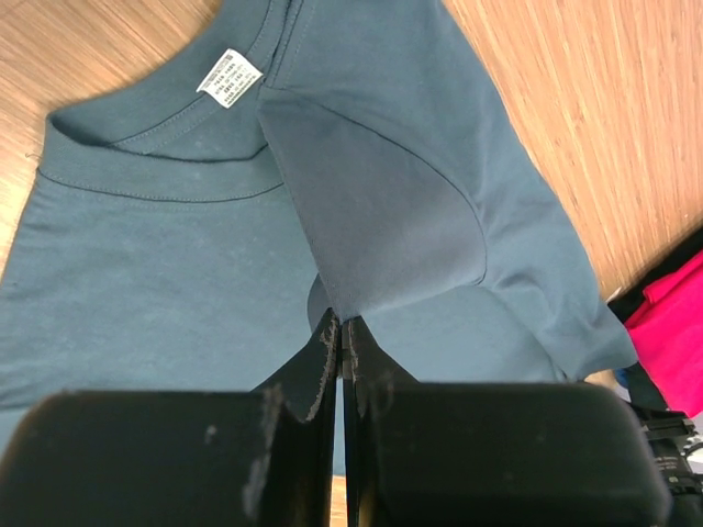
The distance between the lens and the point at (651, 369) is 59.7 cm.
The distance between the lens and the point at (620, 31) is 33.7 cm.
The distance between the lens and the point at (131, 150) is 21.8 cm.
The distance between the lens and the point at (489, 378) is 52.9 cm.
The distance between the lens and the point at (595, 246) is 48.9 cm.
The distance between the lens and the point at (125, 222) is 23.4 cm.
